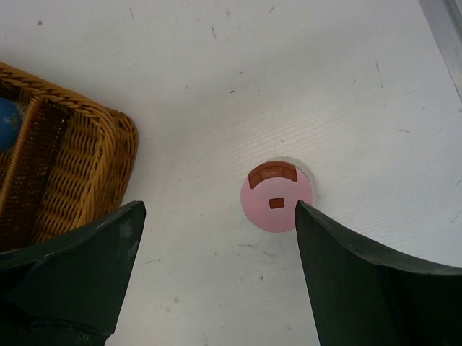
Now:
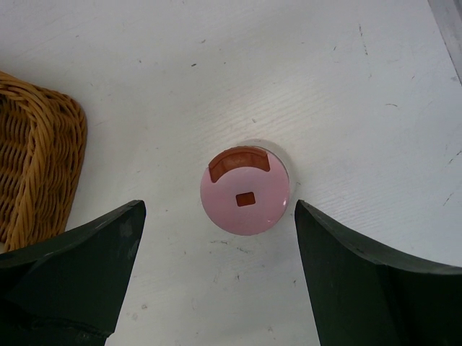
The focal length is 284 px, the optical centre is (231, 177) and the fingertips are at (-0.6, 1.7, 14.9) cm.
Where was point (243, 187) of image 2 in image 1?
[275, 193]
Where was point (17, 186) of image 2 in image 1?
[80, 189]
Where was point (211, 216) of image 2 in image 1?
[248, 216]
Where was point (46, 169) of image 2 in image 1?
[107, 173]
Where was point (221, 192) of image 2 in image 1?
[257, 196]
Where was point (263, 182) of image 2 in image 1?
[292, 190]
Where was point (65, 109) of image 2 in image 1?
[123, 125]
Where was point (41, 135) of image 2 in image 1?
[107, 145]
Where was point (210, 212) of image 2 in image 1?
[248, 212]
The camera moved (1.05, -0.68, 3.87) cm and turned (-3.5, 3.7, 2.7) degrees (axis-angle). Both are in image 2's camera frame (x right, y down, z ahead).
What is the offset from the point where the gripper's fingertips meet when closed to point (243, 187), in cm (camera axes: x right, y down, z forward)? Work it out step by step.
Same point in image 1: (275, 193)
Lens distortion: small
Without the rotation = (275, 193) rotated by (3.5, -3.7, -2.7) degrees = (257, 174)
Parallax in x = 257 - 243 = 14 px
Pixels from centre = 257 - 231 = 26 px
Depth = (focal length * move right - pixels from centre * move ahead) / parallax = (284 * 1.05 - 26 * 3.87) / 14 = (298.2 - 100.62) / 14 = 197.58 / 14 = 14.1 cm
Right of the camera = (x - centre x) * depth / focal length = (243 - 231) * 14.1 / 284 = 0.6 cm
Down from the camera = (y - centre y) * depth / focal length = (187 - 177) * 14.1 / 284 = 0.5 cm
From the fingertips = (right, down, depth) - fingertips = (0.6, 0.5, 14.1) - (-0.6, 1.7, 14.9) = (1.2, -1.2, -0.8) cm
Would the fingertips close on that exact spot? maybe
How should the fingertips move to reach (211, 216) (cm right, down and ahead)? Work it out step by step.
Same point in image 1: (248, 216)
Lens distortion: small
Without the rotation = (248, 216) rotated by (3.5, -3.7, -2.7) degrees = (231, 198)
Parallax in x = 231 - 211 = 20 px
Pixels from centre = 231 - 231 = 0 px
Depth = (focal length * move right - pixels from centre * move ahead) / parallax = (284 * 1.05 - 0 * 3.87) / 20 = (298.2 - 0) / 20 = 298.2 / 20 = 14.9 cm
Right of the camera = (x - centre x) * depth / focal length = (211 - 231) * 14.9 / 284 = -1.0 cm
Down from the camera = (y - centre y) * depth / focal length = (216 - 177) * 14.9 / 284 = 2.0 cm
From the fingertips = (right, down, depth) - fingertips = (-1.0, 2.0, 14.9) - (-0.6, 1.7, 14.9) = (-0.4, 0.3, 0.0) cm
Would the fingertips close on that exact spot? yes
